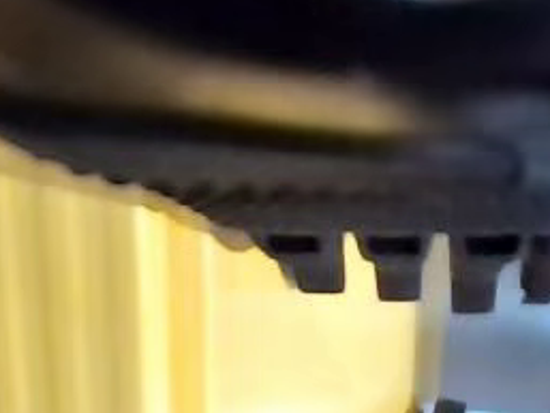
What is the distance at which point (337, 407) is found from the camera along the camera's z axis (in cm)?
20.2

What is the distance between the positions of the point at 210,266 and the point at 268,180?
62 mm

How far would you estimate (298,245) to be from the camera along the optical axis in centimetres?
10.4

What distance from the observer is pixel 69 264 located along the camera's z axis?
0.12 meters

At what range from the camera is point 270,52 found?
5.4 cm

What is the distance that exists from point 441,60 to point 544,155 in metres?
0.01

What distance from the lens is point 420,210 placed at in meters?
0.07

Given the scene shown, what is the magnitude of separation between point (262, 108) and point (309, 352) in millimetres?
128

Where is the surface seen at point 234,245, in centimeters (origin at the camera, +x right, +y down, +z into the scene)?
(-0.8, 0.8, 13.0)

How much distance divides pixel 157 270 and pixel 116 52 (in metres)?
0.06

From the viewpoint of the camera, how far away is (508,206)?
0.07m

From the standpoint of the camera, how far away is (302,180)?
0.214ft

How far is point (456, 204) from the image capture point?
0.07m

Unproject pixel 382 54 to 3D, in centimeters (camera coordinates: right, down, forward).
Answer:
(0.8, -1.1, 5.2)

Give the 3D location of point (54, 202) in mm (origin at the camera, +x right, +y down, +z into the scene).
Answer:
(-33, 1, 113)

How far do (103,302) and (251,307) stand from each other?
3.4cm

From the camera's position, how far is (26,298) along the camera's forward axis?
0.12 m
